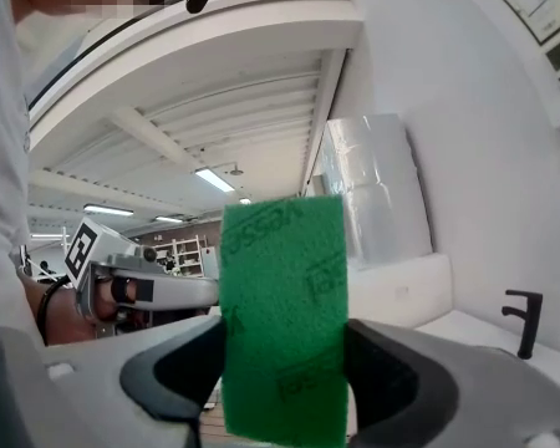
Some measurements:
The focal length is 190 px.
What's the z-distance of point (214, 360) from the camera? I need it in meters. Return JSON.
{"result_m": 0.09}

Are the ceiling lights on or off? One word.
On

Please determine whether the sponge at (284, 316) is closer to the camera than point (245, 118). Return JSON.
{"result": true}

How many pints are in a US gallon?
8 pints

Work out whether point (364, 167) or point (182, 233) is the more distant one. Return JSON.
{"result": "point (182, 233)"}

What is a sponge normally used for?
Washing and wiping surfaces

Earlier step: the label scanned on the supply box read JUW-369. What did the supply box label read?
JUW-369

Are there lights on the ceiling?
Yes, several are visible.

